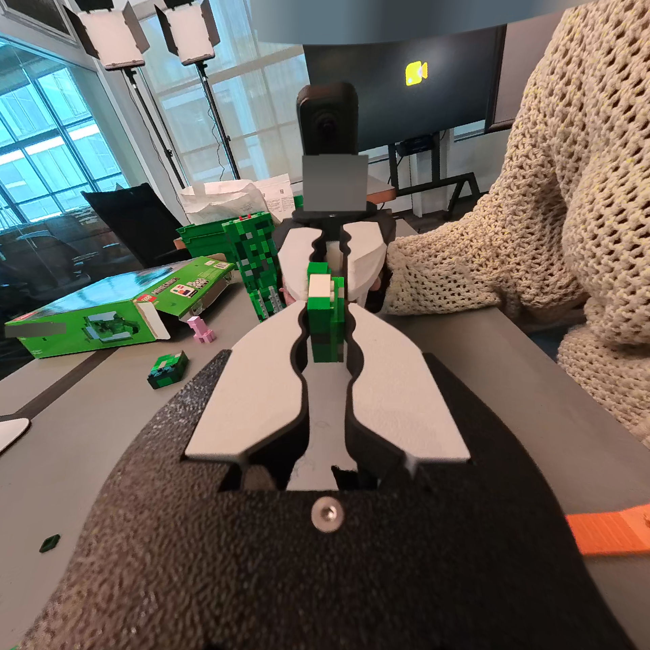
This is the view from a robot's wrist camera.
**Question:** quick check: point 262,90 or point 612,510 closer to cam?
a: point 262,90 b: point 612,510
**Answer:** b

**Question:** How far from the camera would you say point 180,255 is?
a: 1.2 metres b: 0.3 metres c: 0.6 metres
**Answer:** a

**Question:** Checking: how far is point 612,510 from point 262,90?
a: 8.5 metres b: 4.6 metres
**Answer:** b

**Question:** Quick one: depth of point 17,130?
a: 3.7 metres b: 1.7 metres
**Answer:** a

